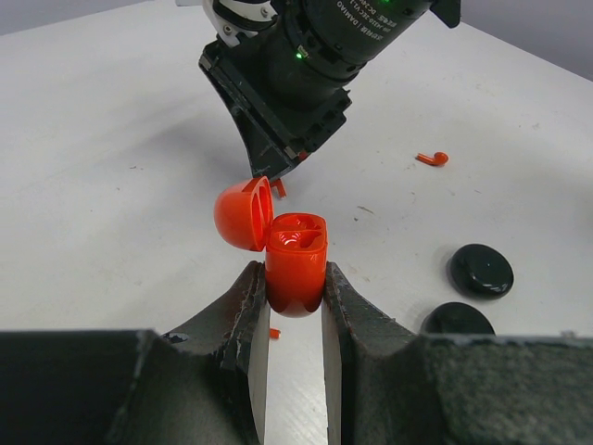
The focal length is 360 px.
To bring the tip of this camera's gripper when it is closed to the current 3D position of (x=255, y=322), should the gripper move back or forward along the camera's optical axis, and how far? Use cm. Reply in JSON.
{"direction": "back", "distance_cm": 6.3}

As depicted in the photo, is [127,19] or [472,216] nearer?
[472,216]

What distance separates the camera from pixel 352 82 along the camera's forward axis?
0.47 metres

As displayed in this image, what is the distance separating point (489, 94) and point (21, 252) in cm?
55.8

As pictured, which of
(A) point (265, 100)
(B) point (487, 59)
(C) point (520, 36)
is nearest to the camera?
(A) point (265, 100)

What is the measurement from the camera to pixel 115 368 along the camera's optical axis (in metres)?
0.03

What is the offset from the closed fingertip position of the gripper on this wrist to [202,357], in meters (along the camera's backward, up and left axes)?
(0.105, 0.002, 0.012)

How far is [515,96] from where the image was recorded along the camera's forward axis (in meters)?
0.50

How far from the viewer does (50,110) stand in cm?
36.5

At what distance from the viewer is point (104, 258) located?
27.4 cm

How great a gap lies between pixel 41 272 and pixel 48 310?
3.3 cm

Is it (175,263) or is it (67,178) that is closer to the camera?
(175,263)

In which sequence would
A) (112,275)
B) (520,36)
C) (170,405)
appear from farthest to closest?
(520,36) → (112,275) → (170,405)

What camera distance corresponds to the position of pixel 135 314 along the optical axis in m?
0.25

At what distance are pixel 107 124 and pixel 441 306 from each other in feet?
1.16

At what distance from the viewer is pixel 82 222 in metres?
0.29

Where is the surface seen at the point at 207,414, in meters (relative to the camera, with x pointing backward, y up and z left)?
(-0.056, -0.029, 0.014)

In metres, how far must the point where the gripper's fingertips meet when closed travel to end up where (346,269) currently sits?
0.15

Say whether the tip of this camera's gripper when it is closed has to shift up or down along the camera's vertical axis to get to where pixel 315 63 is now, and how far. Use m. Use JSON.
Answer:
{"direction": "up", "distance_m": 0.111}

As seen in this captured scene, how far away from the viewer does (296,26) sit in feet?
0.66

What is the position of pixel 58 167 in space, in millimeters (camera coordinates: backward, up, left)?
(-322, 53, 213)

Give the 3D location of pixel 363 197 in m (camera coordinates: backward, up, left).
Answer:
(-0.346, 0.028, -0.064)

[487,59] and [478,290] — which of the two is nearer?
[478,290]

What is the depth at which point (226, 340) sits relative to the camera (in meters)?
0.07

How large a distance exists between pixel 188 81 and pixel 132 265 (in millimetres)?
252

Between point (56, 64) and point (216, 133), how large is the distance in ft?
0.71

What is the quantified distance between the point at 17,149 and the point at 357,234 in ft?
1.04
